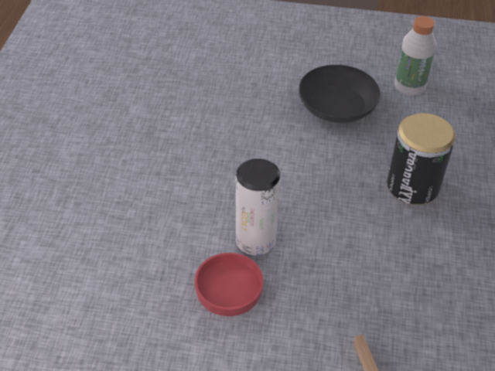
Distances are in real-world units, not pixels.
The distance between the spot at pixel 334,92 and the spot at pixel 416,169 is 25.5 centimetres.
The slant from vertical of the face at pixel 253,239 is 0 deg.
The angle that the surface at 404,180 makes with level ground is 90 deg.
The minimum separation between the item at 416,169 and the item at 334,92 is 9.5 centimetres.
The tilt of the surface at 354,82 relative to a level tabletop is 44 deg.
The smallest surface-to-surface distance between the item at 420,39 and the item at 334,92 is 4.5 centimetres.
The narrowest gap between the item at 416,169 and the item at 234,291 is 23.1 centimetres.
